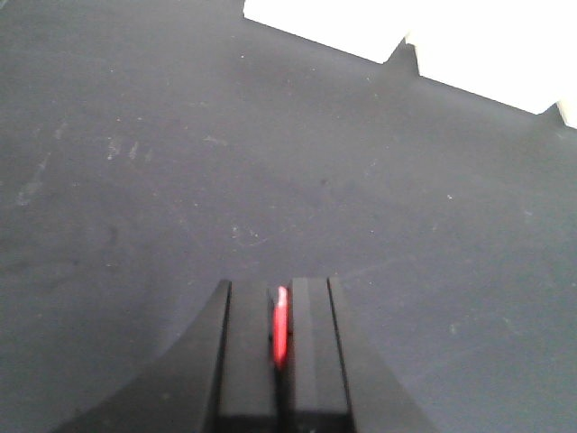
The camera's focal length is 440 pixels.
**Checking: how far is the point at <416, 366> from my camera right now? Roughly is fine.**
0.23 m

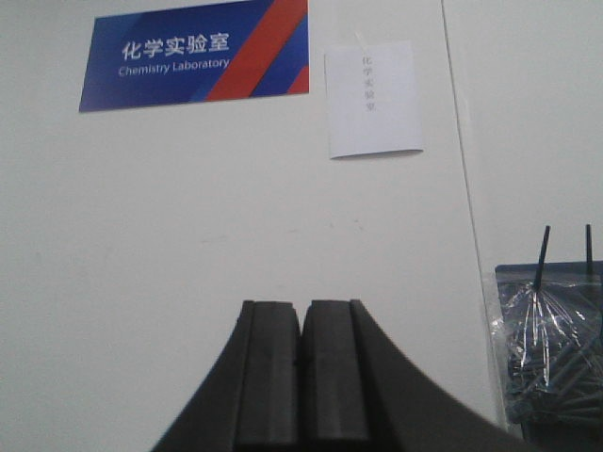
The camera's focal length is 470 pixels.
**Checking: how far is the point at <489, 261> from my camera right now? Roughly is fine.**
0.93 m

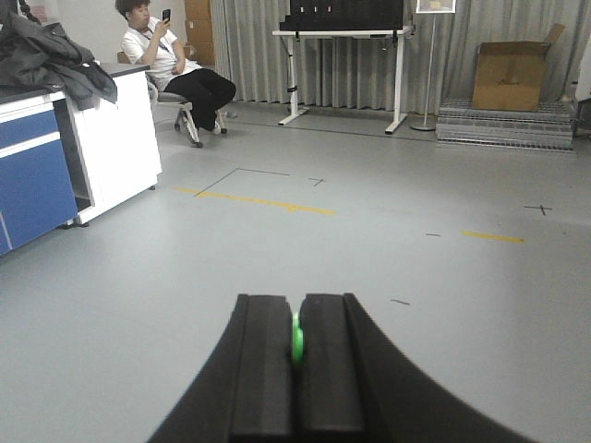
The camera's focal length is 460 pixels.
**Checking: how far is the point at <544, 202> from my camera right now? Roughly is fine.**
2.57 m

